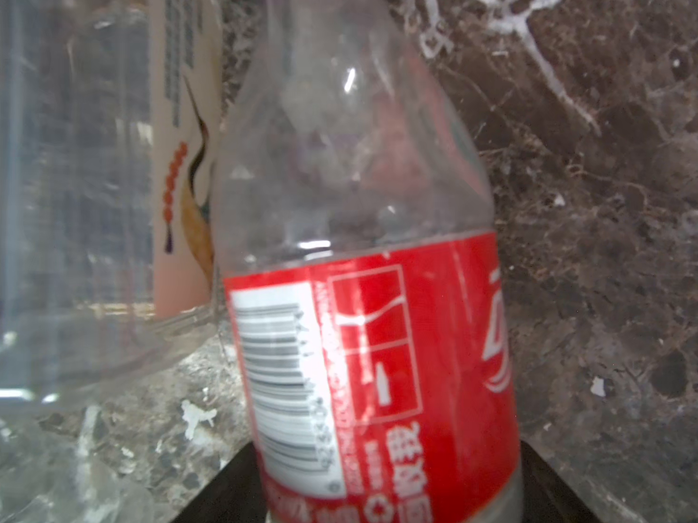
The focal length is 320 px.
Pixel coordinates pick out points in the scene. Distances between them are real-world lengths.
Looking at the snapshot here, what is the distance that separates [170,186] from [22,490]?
0.398 ft

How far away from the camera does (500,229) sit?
0.11 metres

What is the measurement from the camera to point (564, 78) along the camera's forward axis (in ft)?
0.35

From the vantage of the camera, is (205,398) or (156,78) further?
(205,398)

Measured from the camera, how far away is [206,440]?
4.51 inches

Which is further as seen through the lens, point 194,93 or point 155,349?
point 155,349

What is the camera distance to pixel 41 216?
11.2cm

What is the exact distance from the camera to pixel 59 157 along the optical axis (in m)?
0.11

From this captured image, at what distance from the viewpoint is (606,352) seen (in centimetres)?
10.9

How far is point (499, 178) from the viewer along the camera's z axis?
0.11 meters

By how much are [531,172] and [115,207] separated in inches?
5.46

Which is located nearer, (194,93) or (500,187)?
(194,93)

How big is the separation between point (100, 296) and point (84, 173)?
37mm

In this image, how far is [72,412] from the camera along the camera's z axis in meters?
0.12

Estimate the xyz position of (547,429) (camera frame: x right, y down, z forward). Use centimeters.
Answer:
(7.6, 6.0, 11.1)

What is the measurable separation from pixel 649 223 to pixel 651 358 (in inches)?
1.89

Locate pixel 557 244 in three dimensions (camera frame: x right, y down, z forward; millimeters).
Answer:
(76, -6, 108)
